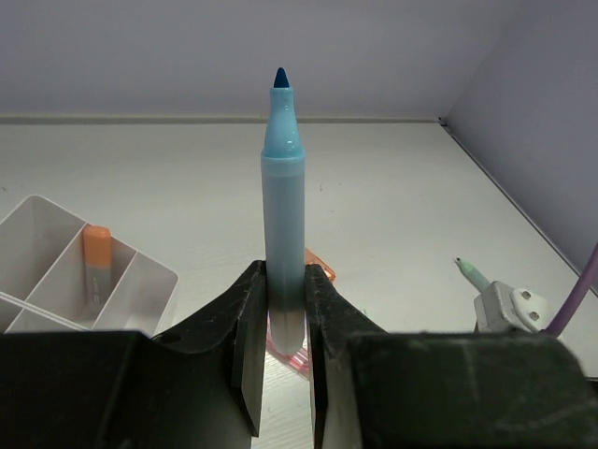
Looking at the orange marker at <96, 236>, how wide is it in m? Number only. 0.023
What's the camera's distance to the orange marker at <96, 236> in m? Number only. 0.341
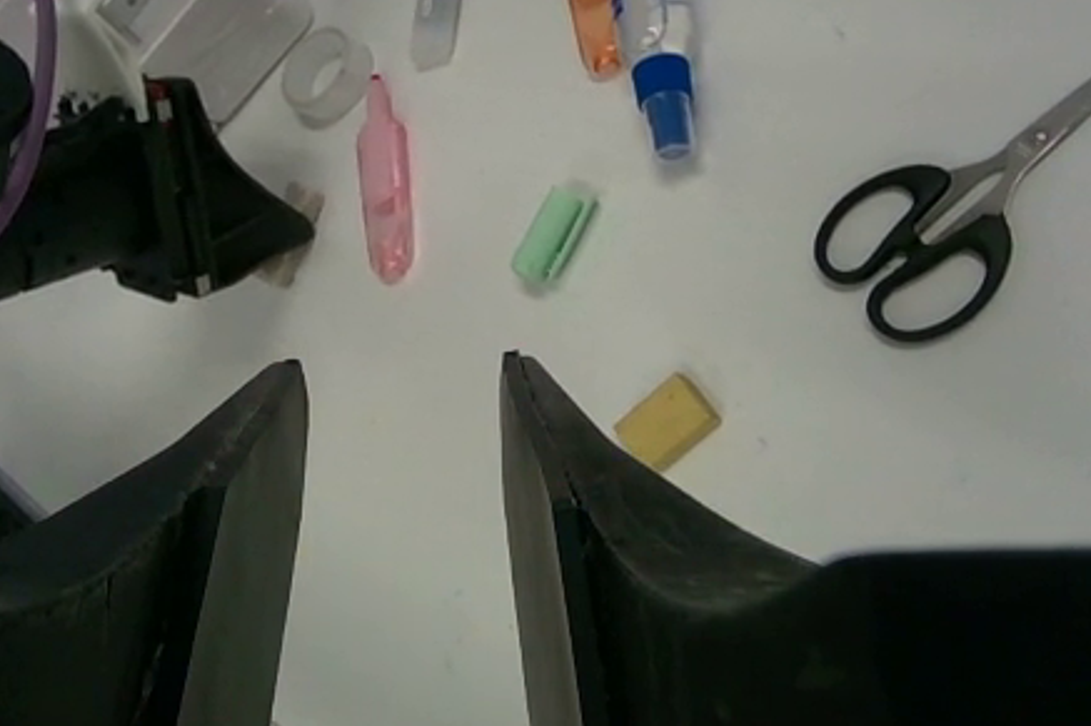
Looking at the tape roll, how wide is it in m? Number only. 0.049
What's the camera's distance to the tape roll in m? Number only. 0.552
